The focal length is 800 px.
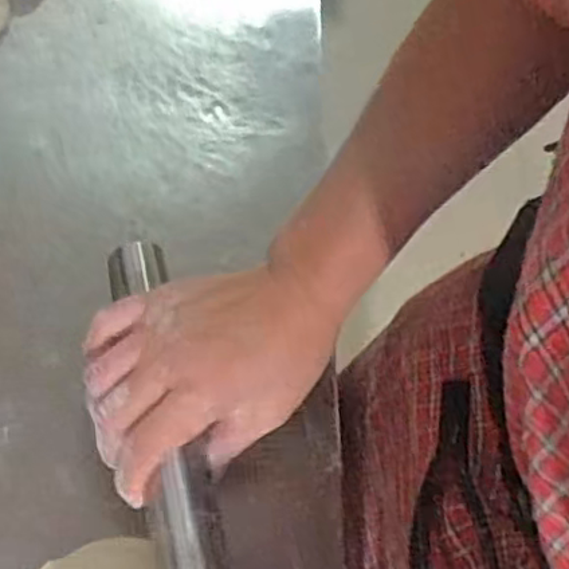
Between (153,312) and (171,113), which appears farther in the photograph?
(171,113)

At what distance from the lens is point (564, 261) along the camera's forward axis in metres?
0.20

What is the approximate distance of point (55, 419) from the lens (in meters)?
0.44

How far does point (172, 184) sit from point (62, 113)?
8.9 centimetres

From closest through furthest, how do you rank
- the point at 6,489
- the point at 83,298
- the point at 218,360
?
the point at 218,360 < the point at 6,489 < the point at 83,298

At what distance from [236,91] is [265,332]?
26.0 cm

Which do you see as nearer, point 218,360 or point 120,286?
point 218,360

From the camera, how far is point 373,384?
1.557 ft

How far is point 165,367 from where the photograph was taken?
0.36 m

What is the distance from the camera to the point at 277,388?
378 millimetres

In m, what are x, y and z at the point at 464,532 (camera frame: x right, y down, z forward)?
(0.078, 0.109, 0.355)

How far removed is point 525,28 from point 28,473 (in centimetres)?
32.6

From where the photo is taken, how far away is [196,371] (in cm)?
36.0

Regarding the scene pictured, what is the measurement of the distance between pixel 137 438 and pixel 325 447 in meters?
0.14

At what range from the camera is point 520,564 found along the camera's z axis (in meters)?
0.34

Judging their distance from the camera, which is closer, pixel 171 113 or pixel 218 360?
pixel 218 360

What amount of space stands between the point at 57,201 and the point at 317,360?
221 mm

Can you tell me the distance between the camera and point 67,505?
41.7cm

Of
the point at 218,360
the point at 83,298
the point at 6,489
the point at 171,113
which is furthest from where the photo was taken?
the point at 171,113

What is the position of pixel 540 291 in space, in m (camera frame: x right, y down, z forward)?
(0.062, 0.002, 0.205)

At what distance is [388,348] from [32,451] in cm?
20.7

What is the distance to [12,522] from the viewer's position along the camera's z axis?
16.01 inches

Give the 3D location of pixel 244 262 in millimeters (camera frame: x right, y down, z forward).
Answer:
(-26, -14, 508)
